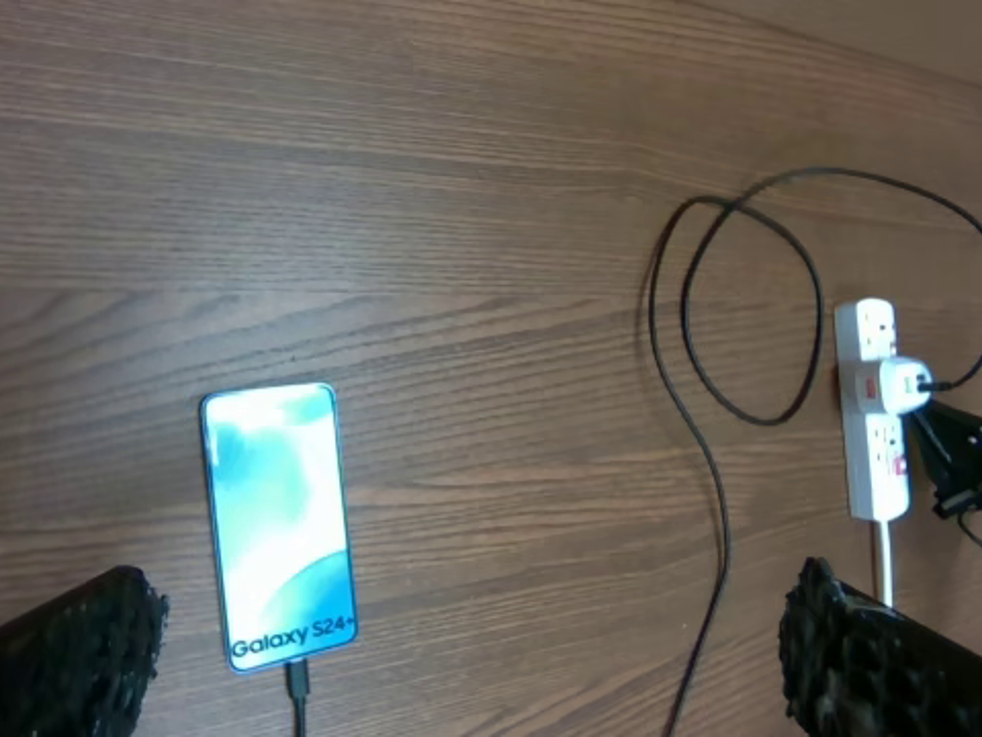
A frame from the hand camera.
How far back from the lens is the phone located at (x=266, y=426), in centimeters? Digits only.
38.3
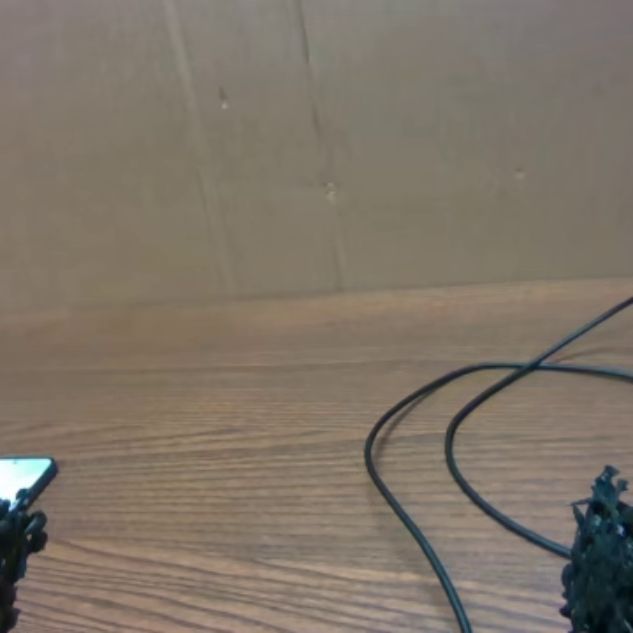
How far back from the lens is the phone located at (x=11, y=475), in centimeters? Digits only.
43.3
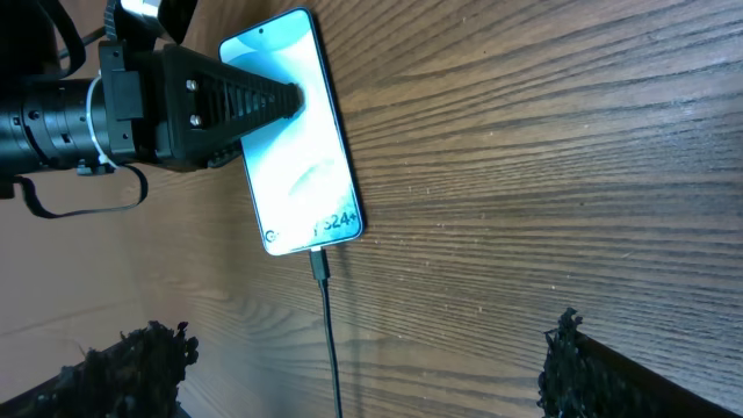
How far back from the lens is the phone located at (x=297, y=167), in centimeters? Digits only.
26.6
